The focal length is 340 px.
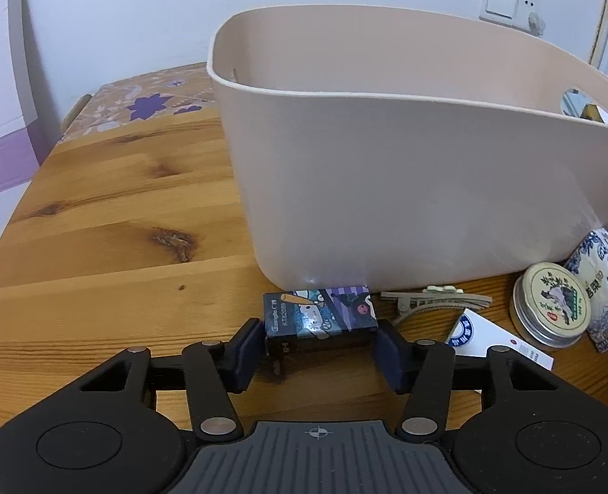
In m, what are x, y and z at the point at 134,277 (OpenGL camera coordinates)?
(-0.107, -0.019, -0.197)

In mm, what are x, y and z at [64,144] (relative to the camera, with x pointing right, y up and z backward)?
(-294, 124, -329)

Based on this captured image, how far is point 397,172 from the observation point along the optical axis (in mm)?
109

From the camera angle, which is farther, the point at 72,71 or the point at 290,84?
the point at 72,71

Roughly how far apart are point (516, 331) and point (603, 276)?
0.222ft

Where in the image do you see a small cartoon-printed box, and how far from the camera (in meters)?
[320, 322], 0.140 meters

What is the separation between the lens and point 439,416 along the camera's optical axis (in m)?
0.063

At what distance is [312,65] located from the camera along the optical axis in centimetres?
25.5

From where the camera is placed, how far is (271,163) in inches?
4.34

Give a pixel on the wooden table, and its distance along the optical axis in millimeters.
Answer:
[105, 238], 220 millimeters

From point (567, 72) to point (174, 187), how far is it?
1.206 ft

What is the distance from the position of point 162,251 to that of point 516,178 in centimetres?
20.3

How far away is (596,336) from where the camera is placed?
0.149 meters

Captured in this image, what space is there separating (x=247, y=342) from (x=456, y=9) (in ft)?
2.126

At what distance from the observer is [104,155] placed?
0.300m

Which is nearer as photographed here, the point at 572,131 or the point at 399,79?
the point at 572,131

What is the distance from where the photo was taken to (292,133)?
98mm

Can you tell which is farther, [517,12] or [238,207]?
[517,12]

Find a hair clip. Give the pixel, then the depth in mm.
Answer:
[435, 305], 169 mm

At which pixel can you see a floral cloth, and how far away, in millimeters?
(146, 100), 385 millimeters

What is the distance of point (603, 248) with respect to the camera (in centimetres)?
14.6

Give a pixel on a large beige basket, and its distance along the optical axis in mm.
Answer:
(411, 174), 110 mm
